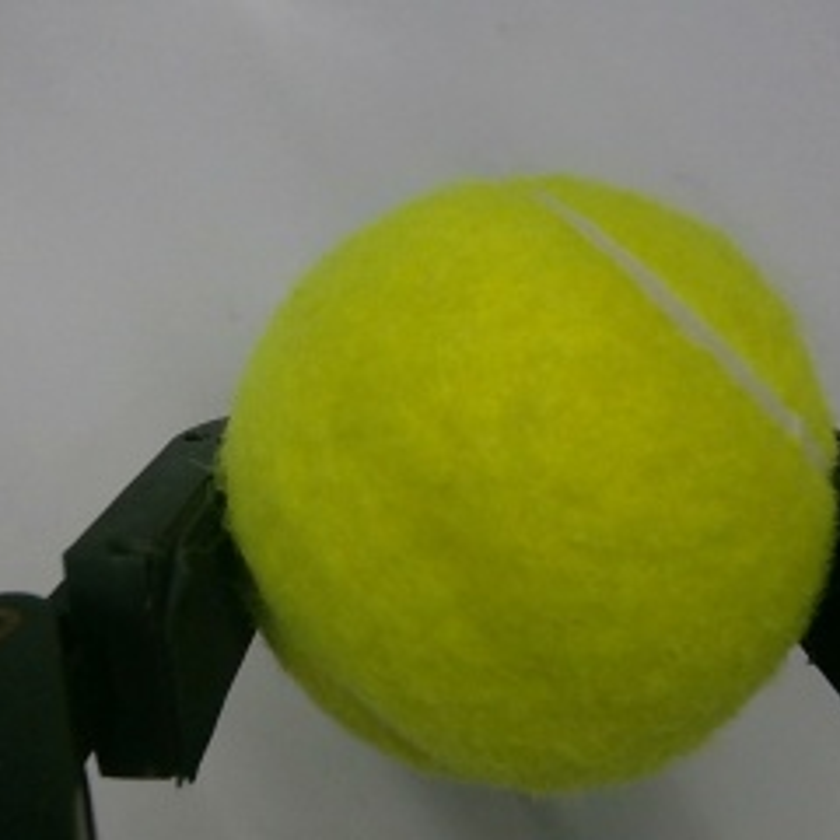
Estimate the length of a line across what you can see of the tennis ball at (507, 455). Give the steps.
Actual size ≈ 5.6 cm
Opposite edges: (318, 265), (746, 694)
Size in the image = √((746 − 318)² + (694 − 265)²) = 606 px
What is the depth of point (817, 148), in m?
0.179
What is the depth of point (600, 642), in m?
0.062
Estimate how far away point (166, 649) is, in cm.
6.7
